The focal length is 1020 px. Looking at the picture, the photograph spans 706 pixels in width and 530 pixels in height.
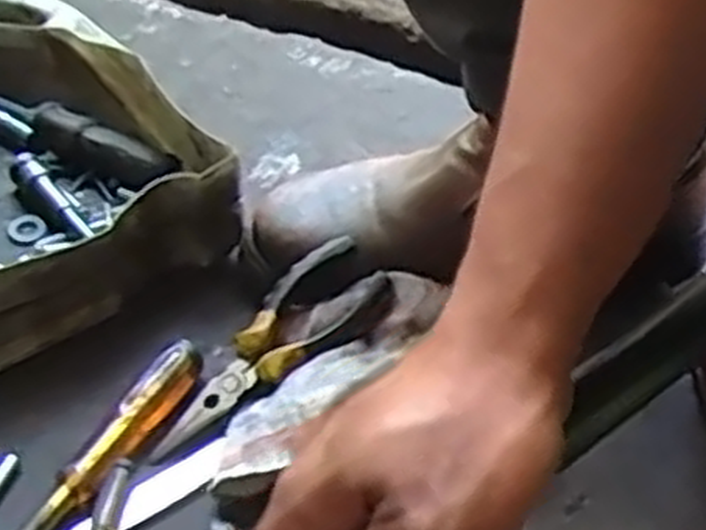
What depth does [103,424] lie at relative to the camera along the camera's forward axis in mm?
539

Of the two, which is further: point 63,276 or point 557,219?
point 63,276

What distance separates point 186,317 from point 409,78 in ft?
0.923

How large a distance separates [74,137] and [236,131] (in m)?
0.120

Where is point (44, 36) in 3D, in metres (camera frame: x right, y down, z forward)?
(-0.214, -0.158, 0.701)

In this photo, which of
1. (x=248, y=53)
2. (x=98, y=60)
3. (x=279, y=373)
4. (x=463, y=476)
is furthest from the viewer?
(x=248, y=53)

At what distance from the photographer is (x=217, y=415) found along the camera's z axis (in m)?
0.538

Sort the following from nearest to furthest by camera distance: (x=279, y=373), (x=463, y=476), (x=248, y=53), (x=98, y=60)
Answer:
(x=463, y=476), (x=279, y=373), (x=98, y=60), (x=248, y=53)

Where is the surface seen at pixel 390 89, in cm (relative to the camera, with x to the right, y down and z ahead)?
(2.8, -13.2, 77.4)

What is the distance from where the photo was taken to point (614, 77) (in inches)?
12.20

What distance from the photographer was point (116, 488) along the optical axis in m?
0.509

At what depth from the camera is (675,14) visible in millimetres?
312

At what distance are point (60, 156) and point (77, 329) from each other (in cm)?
15.3

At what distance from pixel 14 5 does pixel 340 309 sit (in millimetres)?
350

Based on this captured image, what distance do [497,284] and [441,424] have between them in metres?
0.046

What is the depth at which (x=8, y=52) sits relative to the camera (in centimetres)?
70.5

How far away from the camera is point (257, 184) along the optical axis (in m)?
0.698

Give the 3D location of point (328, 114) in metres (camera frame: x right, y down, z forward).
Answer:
(-0.019, -0.110, 0.753)

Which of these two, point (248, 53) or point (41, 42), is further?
point (248, 53)

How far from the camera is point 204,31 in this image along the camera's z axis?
82.1 centimetres

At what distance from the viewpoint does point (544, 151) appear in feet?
1.032

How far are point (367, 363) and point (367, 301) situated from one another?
0.047m

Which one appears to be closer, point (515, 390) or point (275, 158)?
point (515, 390)
